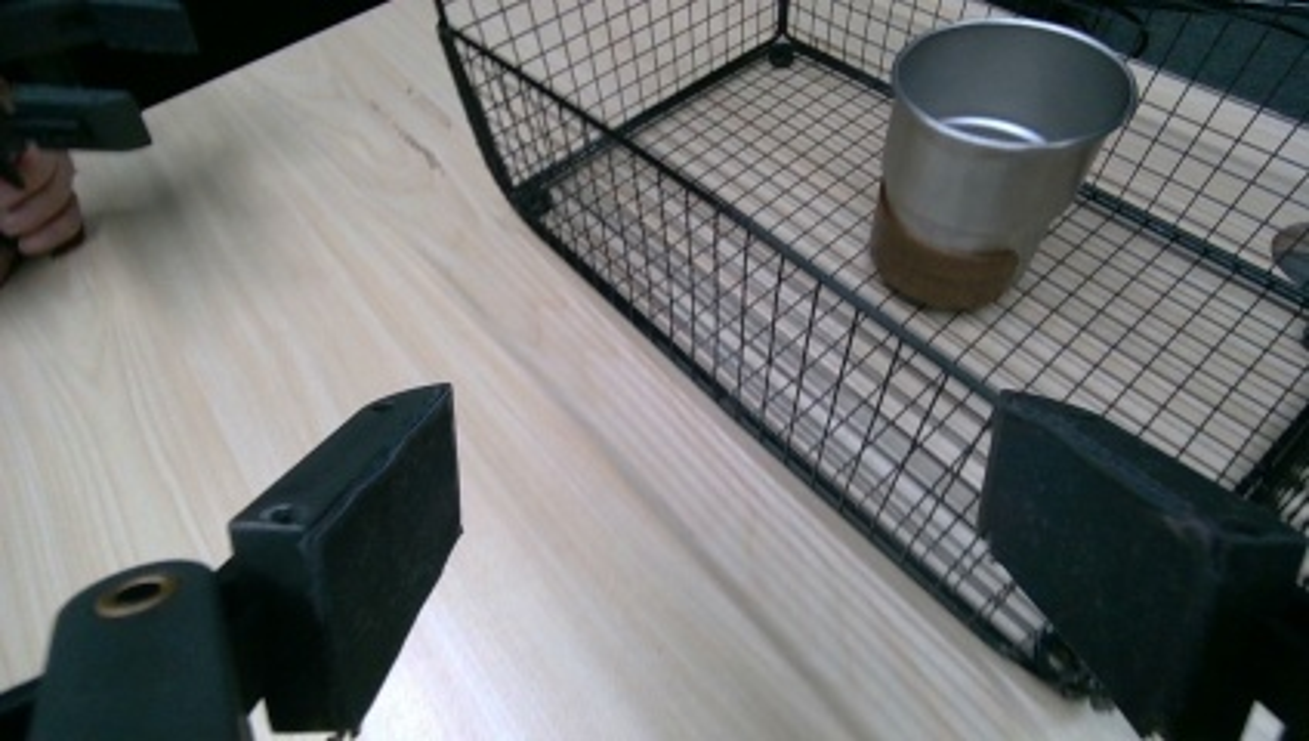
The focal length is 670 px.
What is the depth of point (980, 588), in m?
0.222
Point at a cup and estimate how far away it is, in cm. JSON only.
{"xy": [989, 155], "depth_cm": 21.3}
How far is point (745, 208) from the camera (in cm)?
33.3
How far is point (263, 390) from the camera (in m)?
0.302
